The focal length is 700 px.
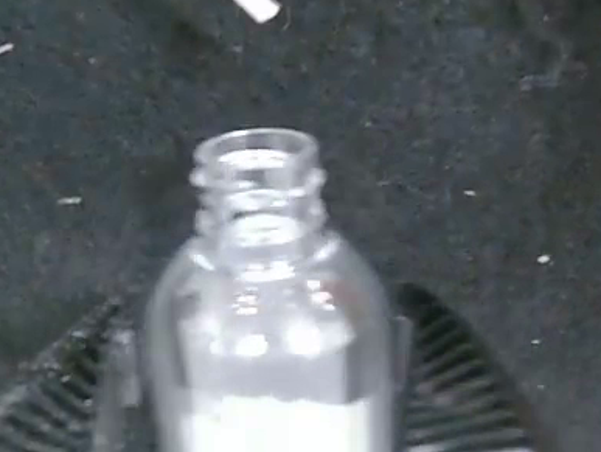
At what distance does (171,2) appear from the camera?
117 mm

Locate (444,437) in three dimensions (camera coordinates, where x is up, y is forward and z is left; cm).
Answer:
(-2.8, 9.5, -1.9)

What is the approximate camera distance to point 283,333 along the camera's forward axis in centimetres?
11.4

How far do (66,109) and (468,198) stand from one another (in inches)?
3.05

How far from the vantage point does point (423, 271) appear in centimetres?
14.6

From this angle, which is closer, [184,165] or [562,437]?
[184,165]

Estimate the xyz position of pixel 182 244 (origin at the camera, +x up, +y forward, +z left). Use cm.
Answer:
(-0.4, 13.3, 2.2)

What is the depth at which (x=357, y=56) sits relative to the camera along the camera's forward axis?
0.126 m

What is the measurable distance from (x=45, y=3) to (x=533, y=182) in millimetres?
96

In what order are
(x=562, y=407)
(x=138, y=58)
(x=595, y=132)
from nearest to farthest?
1. (x=138, y=58)
2. (x=595, y=132)
3. (x=562, y=407)

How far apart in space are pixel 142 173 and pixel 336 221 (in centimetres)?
3.8

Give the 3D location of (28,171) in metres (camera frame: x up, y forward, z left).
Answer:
(0.010, 0.123, 0.049)

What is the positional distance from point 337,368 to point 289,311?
0.040ft

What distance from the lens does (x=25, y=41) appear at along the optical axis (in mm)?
115

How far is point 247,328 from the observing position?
0.114 metres

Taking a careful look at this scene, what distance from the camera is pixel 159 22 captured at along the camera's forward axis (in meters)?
0.117

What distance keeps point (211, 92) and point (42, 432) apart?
63 millimetres

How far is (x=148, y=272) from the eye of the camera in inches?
5.33

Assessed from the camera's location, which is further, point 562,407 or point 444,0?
point 562,407

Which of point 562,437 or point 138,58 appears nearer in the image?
point 138,58

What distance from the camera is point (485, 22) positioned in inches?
5.01

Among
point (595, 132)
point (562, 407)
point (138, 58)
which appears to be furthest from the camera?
point (562, 407)

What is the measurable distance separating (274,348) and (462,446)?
33 millimetres
